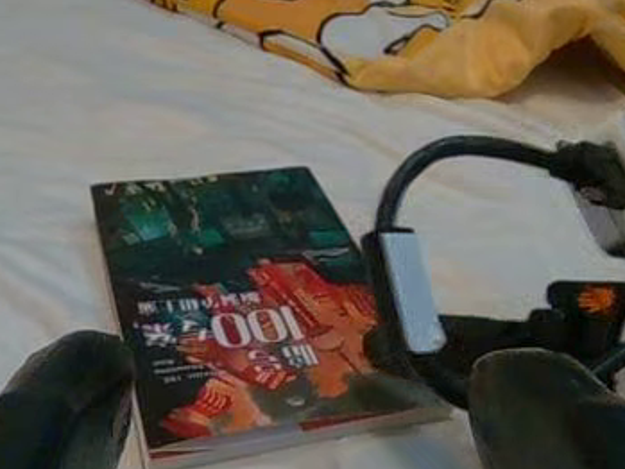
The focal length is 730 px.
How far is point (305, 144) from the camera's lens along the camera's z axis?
0.540 metres

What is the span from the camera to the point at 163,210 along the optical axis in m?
0.430

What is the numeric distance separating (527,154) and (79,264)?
0.842ft

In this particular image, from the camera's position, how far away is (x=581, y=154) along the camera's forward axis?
0.237 meters

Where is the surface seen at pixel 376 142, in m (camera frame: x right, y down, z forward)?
(0.046, -0.066, 0.549)

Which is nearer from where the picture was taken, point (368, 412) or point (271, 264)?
point (368, 412)

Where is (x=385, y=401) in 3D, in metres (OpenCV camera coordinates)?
(0.033, 0.076, 0.333)

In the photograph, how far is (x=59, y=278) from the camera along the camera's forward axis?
39.0cm

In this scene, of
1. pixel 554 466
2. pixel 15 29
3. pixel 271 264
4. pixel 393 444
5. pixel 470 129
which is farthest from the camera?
pixel 15 29

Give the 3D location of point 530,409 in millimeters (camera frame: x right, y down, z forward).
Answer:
(25, 21, 87)

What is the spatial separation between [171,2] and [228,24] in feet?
0.280

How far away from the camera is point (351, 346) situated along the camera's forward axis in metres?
0.359

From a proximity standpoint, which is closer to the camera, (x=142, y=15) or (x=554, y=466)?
(x=554, y=466)

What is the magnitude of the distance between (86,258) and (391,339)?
0.264 meters

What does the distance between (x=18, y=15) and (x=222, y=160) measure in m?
0.352

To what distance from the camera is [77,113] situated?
0.554m

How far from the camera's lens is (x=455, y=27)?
0.671m

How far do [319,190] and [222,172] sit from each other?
0.072 metres

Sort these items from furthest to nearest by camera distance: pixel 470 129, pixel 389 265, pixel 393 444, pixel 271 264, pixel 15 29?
pixel 15 29 > pixel 470 129 > pixel 271 264 > pixel 393 444 > pixel 389 265

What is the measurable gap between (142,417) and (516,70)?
44.9cm

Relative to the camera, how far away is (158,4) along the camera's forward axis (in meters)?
0.763

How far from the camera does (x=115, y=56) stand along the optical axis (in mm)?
651
